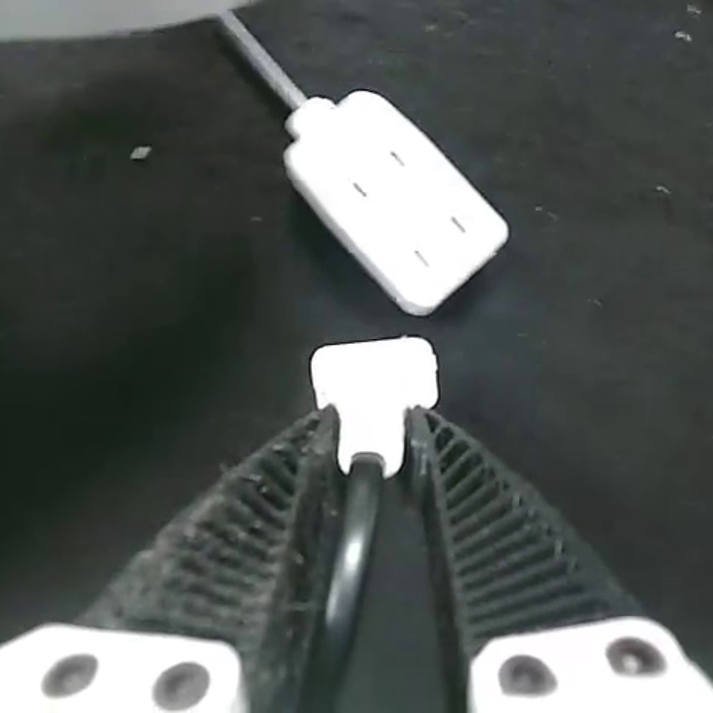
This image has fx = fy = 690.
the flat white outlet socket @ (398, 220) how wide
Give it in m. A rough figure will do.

0.03

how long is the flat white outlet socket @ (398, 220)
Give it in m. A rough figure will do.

0.06

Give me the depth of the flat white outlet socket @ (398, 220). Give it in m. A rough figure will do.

0.16

